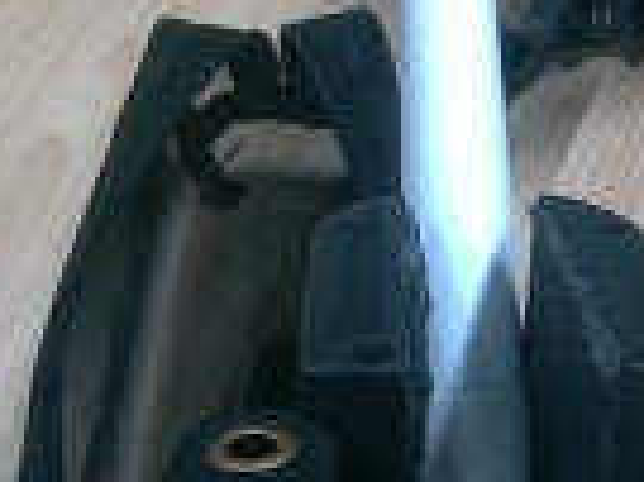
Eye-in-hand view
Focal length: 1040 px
Quick one: depth of pixel 21,169? Answer: 0.324 metres
What's the camera depth reading for the white tube @ 446,35? Answer: 0.147 metres
In terms of distance to the camera, which is greater: pixel 431,116 or pixel 88,436? Answer: pixel 88,436
How far would I have to move to get from the white tube @ 446,35 to pixel 465,93 in a straight line? Answer: 0.014 metres
